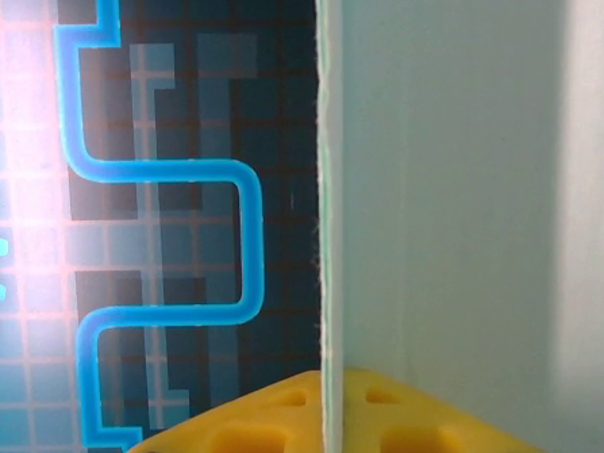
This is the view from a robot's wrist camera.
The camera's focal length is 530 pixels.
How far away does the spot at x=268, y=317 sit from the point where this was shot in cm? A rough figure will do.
About 43 centimetres.
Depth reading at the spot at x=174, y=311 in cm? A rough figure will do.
About 43 centimetres.
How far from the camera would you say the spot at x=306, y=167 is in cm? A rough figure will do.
About 41 centimetres.
